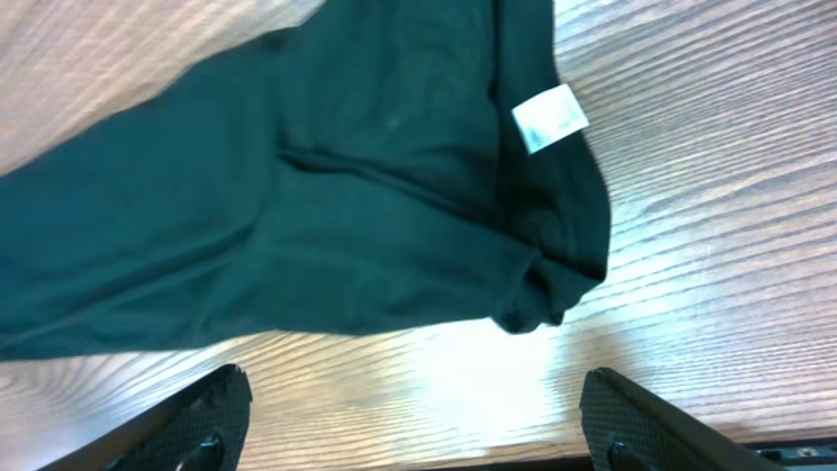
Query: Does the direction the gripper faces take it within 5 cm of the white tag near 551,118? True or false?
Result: False
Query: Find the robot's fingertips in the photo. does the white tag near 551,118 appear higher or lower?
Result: In the photo, the white tag near 551,118 appears higher than the robot's fingertips.
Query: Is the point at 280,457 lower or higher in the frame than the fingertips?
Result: In the frame, the point at 280,457 appears lower than the fingertips.
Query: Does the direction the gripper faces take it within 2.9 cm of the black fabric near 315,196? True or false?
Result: False
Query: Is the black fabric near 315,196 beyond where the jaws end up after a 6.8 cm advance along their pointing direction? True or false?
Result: True
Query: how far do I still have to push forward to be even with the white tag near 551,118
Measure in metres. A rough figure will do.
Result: 0.16 m along the approach axis.
